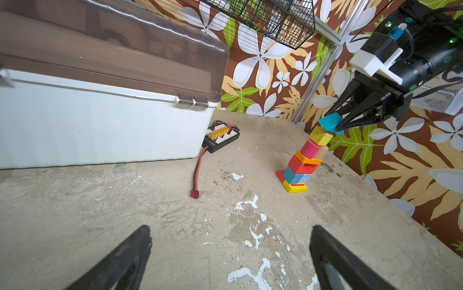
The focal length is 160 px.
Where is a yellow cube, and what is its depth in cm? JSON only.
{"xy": [321, 136], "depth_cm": 33.4}
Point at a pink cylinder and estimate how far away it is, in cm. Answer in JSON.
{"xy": [310, 148], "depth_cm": 34.8}
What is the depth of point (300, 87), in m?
0.829
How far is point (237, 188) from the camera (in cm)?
33.9
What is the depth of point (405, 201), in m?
0.568
